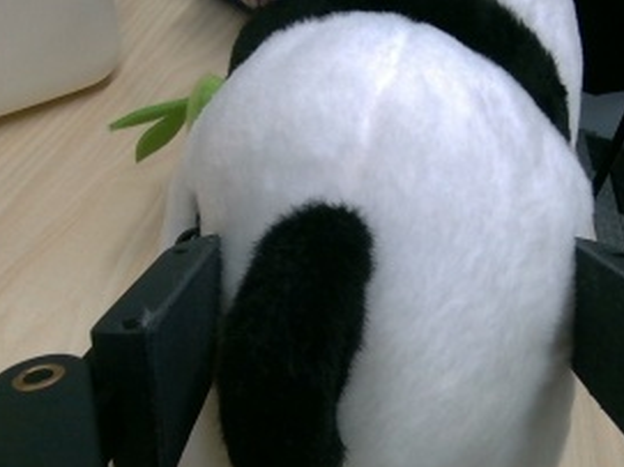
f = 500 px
Can you tell how far the surface at <620, 178> is from the camera in centimetres?
=> 141
Which is further off, the surface at <482, 139> or the surface at <10, 346>?
=> surface at <10, 346>
distance camera the plush seen at <399, 187>
(Unit: centimetres)
=> 8
What depth does the camera see the surface at <466, 408> at in centimetres?
=> 8
Can you measure the plush seen at <399, 187> to the surface at <620, 178> in centimetres?
=> 161
depth from camera for the surface at <261, 380>
(Unit: centimetres)
=> 8
